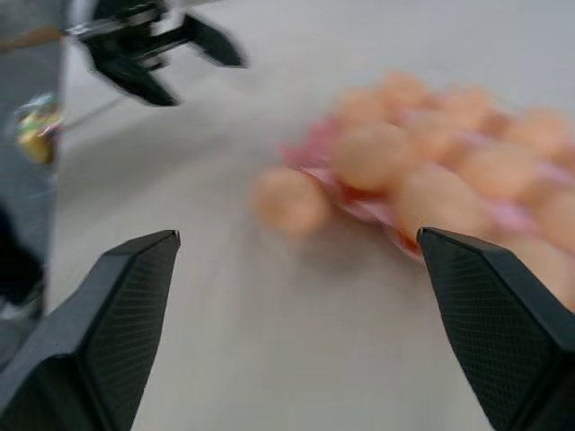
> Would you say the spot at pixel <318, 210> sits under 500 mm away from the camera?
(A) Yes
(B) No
A
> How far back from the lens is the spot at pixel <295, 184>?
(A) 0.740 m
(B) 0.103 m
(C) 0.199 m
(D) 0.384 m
C
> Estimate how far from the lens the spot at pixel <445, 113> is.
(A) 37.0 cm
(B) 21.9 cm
B
